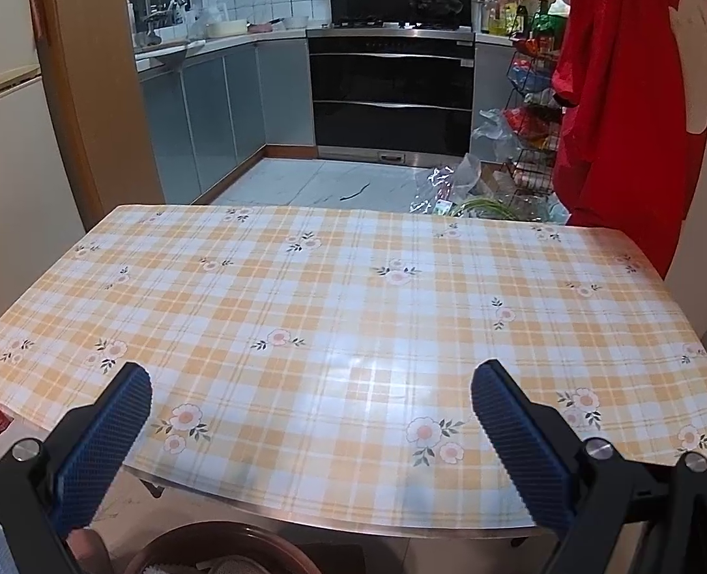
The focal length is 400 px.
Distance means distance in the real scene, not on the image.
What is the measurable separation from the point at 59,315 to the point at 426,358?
0.582 m

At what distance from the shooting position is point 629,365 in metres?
0.459

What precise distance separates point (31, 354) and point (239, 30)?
86.78 inches

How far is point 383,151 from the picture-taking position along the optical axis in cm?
222.7

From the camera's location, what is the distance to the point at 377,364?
19.26 inches

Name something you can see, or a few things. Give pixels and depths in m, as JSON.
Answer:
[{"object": "table", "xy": [378, 307], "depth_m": 0.571}, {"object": "red apron", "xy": [619, 53], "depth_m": 0.525}, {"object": "brown round basin", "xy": [156, 567], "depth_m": 0.365}]

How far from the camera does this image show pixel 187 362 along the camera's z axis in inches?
19.04

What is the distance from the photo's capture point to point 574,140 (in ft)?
2.237

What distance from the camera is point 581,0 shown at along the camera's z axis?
1.864 ft

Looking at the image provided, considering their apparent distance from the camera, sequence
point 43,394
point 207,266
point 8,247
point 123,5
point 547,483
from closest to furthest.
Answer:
point 547,483 < point 43,394 < point 207,266 < point 8,247 < point 123,5

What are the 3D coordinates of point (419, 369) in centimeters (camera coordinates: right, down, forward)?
(8.1, 10.2, 48.3)

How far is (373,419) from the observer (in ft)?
1.400

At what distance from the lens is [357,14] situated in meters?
2.083

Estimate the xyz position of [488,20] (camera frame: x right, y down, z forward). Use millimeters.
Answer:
(756, -1377, 1693)

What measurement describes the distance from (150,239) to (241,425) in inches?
19.18

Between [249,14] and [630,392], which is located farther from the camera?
[249,14]

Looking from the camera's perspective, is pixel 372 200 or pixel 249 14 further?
pixel 249 14

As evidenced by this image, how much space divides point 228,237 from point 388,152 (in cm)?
170.3
